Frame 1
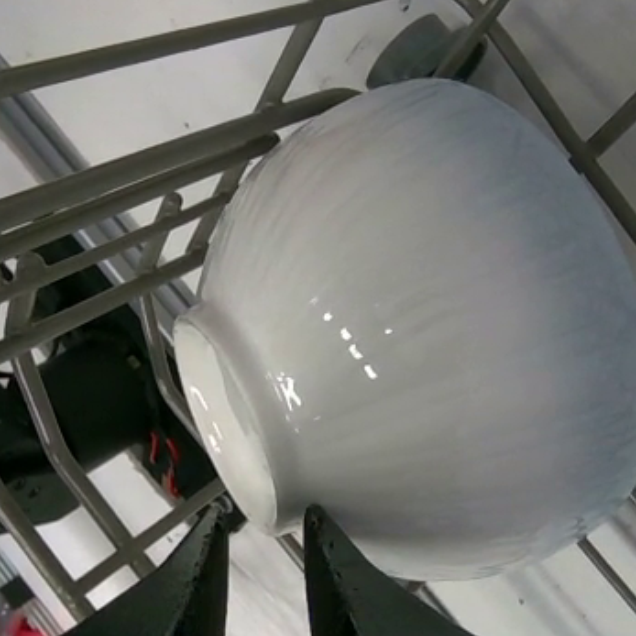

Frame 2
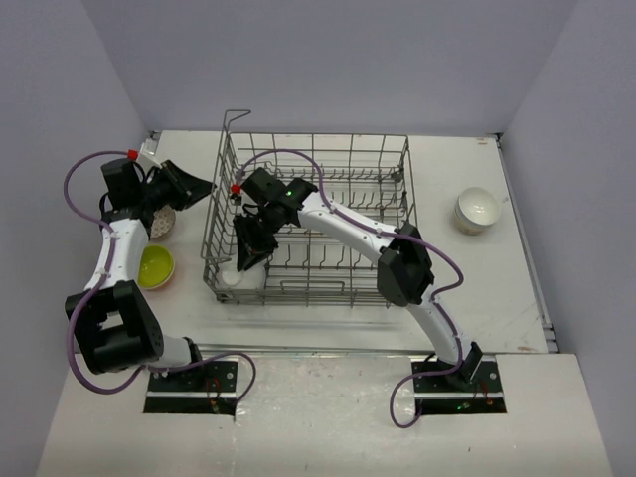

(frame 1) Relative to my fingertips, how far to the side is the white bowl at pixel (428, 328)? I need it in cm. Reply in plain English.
The left/right gap between the gripper fingers and the white bowl at pixel (428, 328) measures 3 centimeters to the right.
